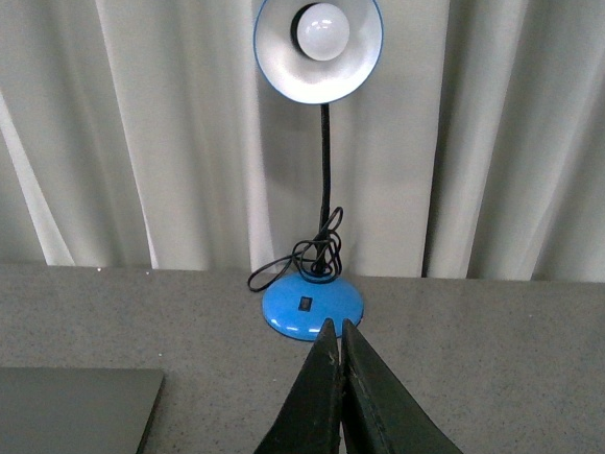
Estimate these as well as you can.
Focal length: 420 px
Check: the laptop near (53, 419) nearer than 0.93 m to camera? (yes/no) Yes.
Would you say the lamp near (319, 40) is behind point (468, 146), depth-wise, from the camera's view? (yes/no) No.
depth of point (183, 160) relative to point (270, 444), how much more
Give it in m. 0.503
